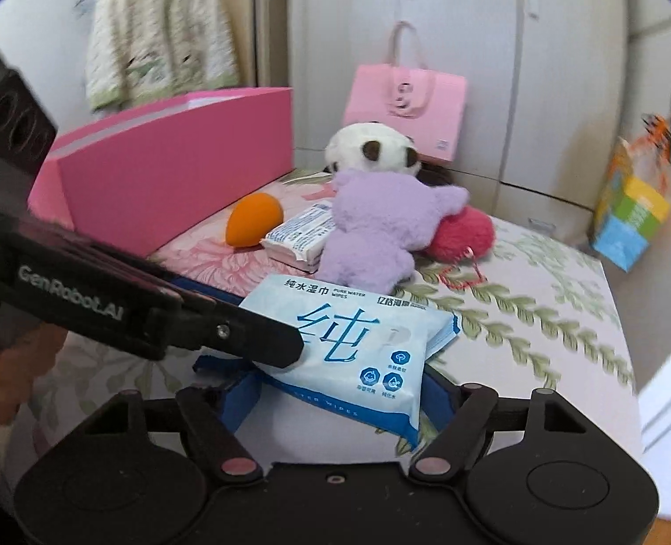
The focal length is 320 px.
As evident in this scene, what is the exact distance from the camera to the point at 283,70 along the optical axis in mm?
1119

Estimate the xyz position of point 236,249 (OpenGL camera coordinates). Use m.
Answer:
(-0.079, 0.019, -0.256)

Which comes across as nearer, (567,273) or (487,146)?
(567,273)

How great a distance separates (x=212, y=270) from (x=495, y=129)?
90.6cm

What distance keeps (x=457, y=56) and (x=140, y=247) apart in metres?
0.92

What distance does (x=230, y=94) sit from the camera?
388 mm

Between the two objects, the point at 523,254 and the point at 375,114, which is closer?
the point at 523,254

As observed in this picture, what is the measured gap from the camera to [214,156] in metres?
0.28

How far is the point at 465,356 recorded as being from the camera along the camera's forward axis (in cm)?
17.0

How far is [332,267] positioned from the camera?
207 millimetres

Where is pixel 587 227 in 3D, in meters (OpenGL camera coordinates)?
(0.820, 0.163, -0.835)

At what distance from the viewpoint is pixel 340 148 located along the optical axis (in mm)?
266

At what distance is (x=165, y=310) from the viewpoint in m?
0.07

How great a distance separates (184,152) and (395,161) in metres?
0.18

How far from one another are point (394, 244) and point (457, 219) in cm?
5.7

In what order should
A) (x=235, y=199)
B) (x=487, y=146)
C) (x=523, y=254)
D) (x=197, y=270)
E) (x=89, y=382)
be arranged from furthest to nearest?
1. (x=487, y=146)
2. (x=235, y=199)
3. (x=523, y=254)
4. (x=197, y=270)
5. (x=89, y=382)

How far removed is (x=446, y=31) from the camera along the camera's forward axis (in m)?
0.70

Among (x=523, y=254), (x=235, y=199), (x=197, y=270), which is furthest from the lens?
(x=235, y=199)

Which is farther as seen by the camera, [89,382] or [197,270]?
[197,270]

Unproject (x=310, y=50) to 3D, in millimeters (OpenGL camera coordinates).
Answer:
(-79, 706, -870)

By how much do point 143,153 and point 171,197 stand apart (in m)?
0.05

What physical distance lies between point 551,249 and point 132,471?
35.6 cm

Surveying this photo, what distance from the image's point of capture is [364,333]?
138 mm
